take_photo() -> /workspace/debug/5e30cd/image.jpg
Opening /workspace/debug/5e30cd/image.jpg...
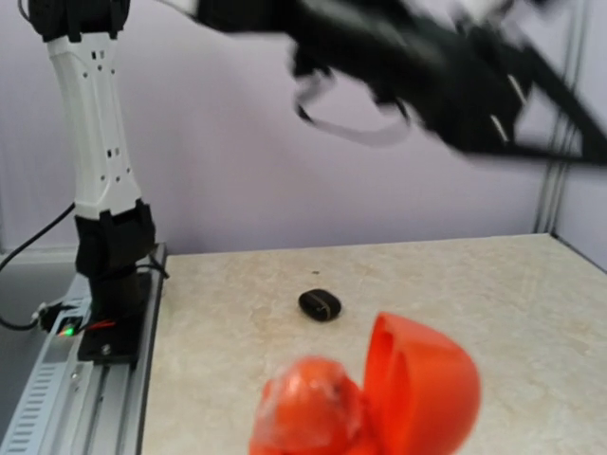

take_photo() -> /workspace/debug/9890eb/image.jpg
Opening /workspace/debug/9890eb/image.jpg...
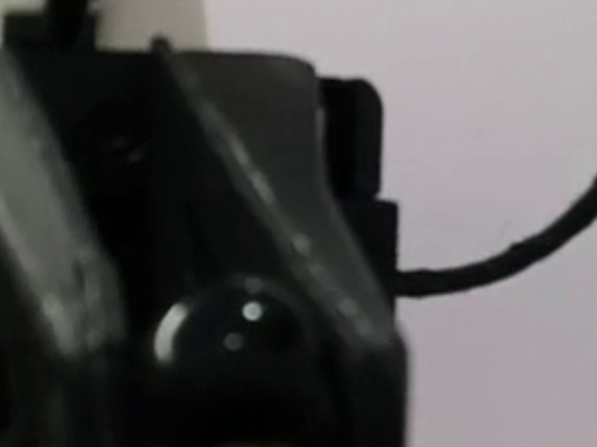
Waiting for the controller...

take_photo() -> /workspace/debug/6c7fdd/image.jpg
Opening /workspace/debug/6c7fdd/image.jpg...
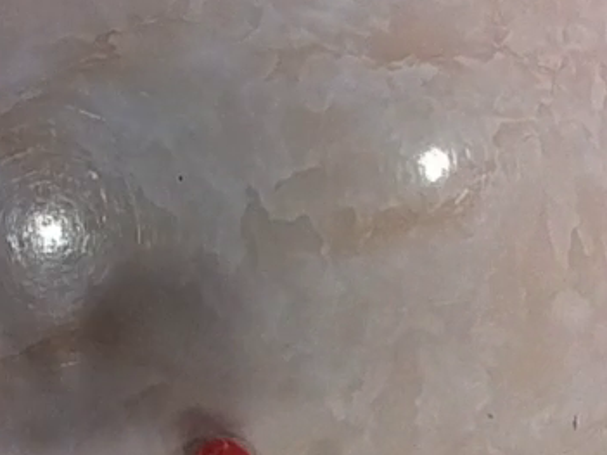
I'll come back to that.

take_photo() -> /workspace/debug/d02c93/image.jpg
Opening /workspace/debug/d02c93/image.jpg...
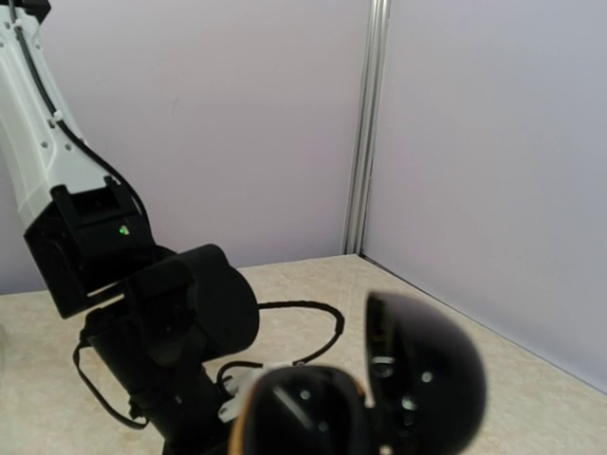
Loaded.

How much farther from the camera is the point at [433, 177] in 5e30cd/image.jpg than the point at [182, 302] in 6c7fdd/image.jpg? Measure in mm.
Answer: 700 mm.
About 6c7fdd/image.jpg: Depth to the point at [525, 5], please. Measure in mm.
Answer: 196 mm.
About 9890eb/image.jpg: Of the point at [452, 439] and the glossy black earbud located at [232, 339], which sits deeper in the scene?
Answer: The point at [452, 439].
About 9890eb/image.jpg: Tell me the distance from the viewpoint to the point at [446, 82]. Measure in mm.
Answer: 803 mm.
